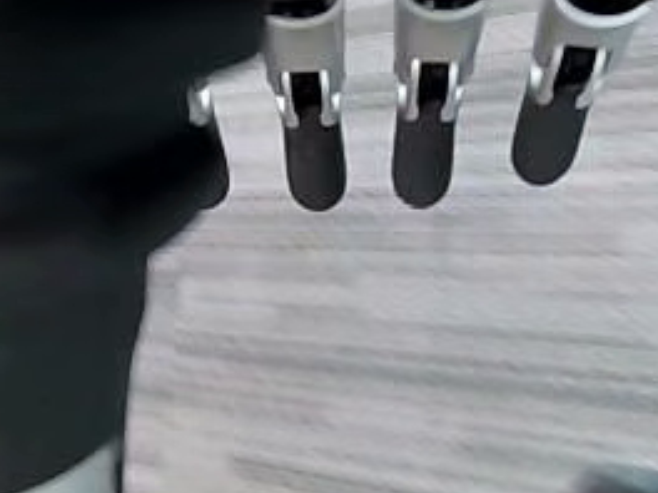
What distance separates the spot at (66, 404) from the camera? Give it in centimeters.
The depth is 5.9 cm.

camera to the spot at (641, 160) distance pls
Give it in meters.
Roughly 0.614 m from the viewpoint.

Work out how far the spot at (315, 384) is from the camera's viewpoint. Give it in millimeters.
It's about 707 mm away.

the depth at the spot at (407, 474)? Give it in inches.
Close to 25.8 in.

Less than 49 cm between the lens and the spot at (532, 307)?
no

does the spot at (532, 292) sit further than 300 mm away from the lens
yes

